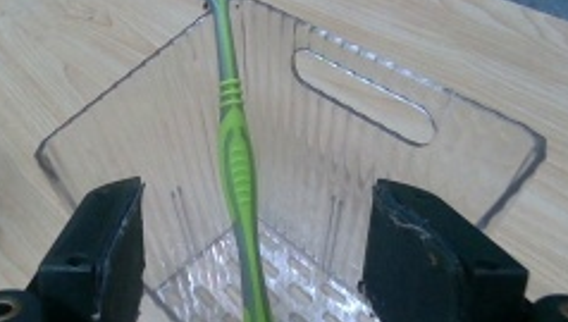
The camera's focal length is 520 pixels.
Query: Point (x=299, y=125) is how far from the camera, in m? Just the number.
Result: 0.198
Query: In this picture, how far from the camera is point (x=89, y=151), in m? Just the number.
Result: 0.162
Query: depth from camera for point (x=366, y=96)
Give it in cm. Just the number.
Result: 32.5
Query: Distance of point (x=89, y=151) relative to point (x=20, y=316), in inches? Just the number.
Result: 4.2
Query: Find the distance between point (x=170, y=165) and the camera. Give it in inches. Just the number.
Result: 7.8
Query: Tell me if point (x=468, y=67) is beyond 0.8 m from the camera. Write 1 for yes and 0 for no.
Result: 0
